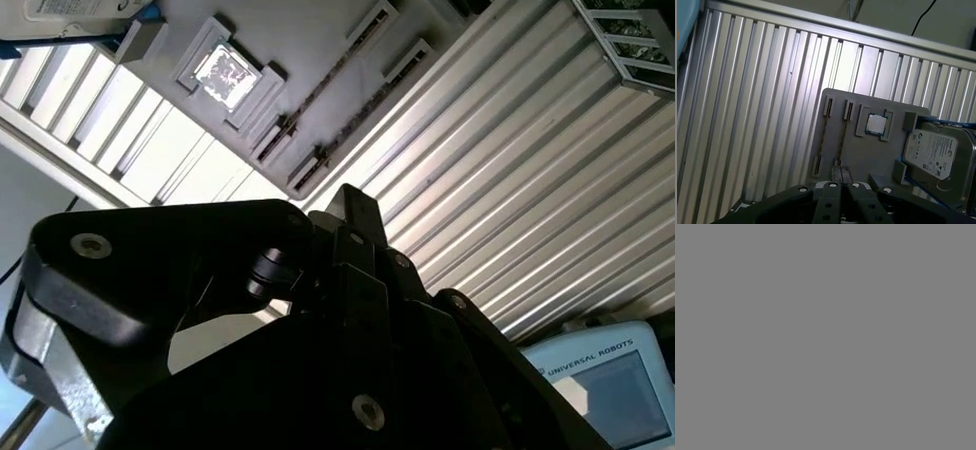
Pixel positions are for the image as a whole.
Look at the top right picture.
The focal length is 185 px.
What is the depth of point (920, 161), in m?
0.29
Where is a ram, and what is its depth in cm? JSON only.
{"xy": [842, 137], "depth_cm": 33.8}
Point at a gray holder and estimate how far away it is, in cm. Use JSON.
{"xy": [873, 153], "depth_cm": 34.4}
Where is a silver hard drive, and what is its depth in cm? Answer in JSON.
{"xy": [931, 153], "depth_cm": 26.8}
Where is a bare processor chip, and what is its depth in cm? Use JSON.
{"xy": [877, 123], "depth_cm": 33.0}
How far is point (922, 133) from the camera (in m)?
0.30
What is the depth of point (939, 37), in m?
0.37
